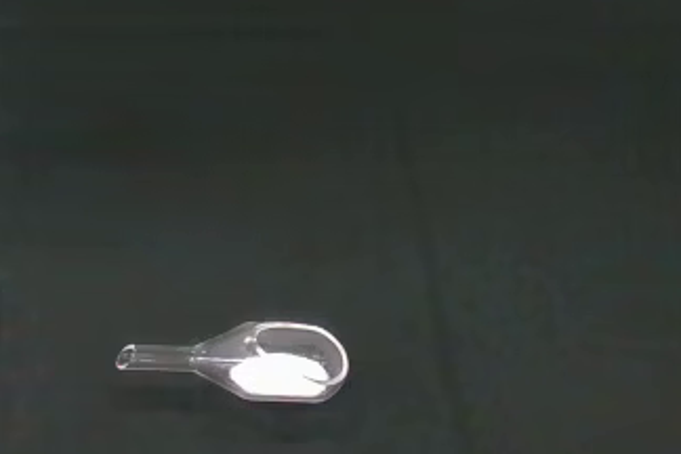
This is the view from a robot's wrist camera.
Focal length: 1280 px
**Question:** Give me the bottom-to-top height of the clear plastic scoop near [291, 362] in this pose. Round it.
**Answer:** 1 inch

